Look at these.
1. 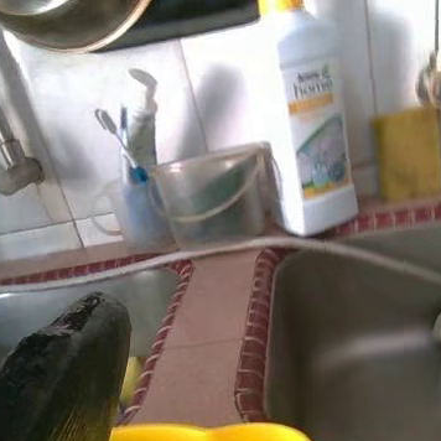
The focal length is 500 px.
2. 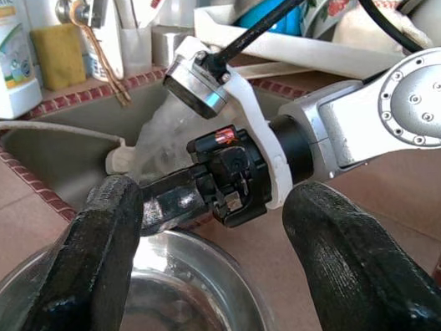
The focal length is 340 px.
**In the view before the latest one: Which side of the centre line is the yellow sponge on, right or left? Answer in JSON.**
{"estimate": "right"}

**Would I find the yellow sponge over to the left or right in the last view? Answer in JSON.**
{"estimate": "left"}

